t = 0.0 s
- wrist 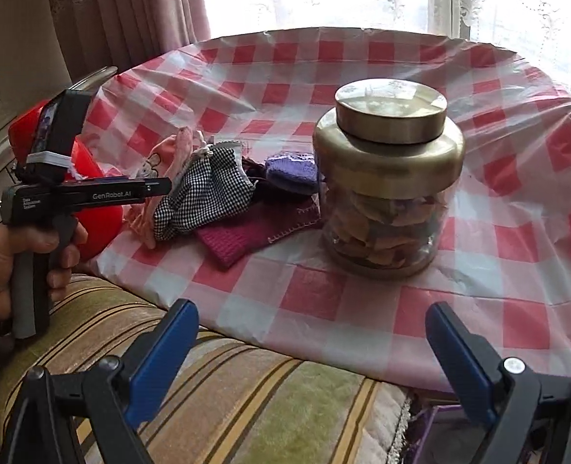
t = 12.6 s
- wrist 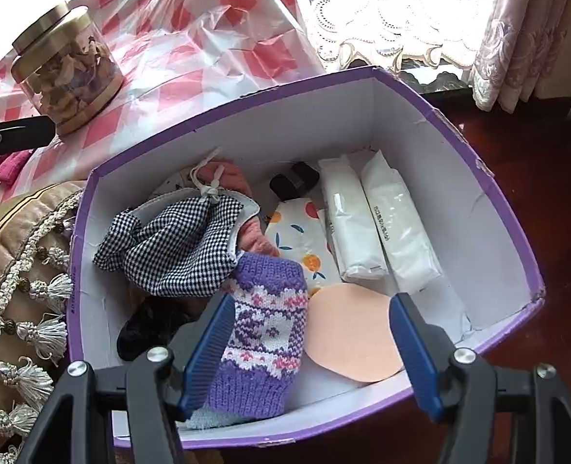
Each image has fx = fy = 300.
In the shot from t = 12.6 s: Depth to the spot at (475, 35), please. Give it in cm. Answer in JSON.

{"result_cm": 74.7}

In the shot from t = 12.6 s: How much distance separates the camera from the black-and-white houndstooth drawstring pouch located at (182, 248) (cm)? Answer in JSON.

{"result_cm": 25.3}

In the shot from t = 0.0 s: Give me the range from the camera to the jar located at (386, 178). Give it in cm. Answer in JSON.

{"result_cm": 20.7}

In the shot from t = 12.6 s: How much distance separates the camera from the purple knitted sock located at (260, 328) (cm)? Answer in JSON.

{"result_cm": 21.8}

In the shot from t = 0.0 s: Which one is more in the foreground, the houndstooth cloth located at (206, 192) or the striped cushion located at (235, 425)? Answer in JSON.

{"result": "striped cushion"}

